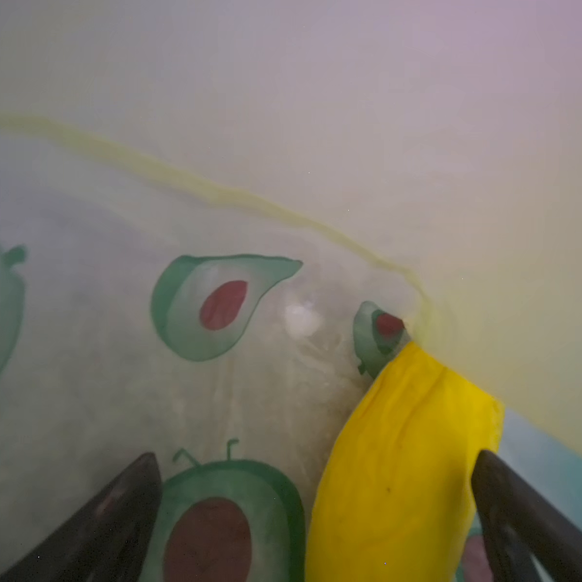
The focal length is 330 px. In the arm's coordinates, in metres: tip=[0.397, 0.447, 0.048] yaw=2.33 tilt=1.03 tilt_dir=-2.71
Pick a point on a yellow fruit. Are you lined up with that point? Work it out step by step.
Yellow fruit: pixel (400, 454)
Where the gripper would land if lowered straight down: (270, 469)
Offset right in the picture ~ 0.023 m
Offset up in the picture ~ 0.003 m
Picture right, in the arm's axes = (cos(yaw), sin(yaw)) = (cos(2.33), sin(2.33)) = (-0.688, 0.725)
Picture up, in the arm's axes = (-sin(yaw), cos(yaw)) = (-0.725, -0.688)
Move = offset right * picture right + offset up * picture up = 0.023 * (-0.688, 0.725) + 0.003 * (-0.725, -0.688) = (-0.018, 0.015) m
Target = tip + move = (0.397, 0.447) + (-0.018, 0.015) = (0.379, 0.462) m
Length of the move = sqrt((-0.018)**2 + 0.015**2) = 0.023 m
Lined up (within 0.02 m)? 0.023 >= 0.02, so no
